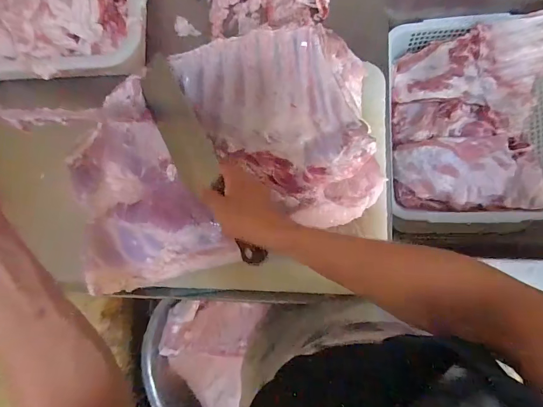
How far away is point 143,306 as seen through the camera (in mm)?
1193

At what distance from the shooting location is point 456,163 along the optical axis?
0.72m

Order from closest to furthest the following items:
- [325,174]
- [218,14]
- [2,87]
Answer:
1. [325,174]
2. [218,14]
3. [2,87]

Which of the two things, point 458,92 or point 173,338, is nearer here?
point 458,92

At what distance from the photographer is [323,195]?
469 millimetres

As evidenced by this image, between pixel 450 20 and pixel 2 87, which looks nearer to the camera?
pixel 2 87

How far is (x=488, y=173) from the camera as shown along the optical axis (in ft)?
2.31

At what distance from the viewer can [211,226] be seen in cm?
47.4

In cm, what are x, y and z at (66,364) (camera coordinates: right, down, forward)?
(-18.1, 14.2, 30.0)

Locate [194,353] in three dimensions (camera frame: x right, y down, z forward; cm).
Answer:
(-28.3, 55.2, 124.8)

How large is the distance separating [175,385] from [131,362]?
0.19 metres

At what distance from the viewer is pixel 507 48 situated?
739mm

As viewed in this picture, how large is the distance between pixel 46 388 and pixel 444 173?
0.76 m

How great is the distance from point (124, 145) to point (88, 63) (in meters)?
0.13

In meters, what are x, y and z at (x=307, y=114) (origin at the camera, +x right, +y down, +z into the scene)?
(0.049, -0.122, 0.465)

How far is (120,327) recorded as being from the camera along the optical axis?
1131 mm

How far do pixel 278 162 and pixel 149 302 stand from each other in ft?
3.14

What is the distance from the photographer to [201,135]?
0.49 meters

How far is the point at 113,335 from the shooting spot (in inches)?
43.99

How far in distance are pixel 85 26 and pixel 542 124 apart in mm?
893

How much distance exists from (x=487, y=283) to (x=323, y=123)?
0.887ft

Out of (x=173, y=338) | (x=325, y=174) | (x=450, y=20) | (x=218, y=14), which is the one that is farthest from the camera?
(x=173, y=338)

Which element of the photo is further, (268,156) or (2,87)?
(2,87)
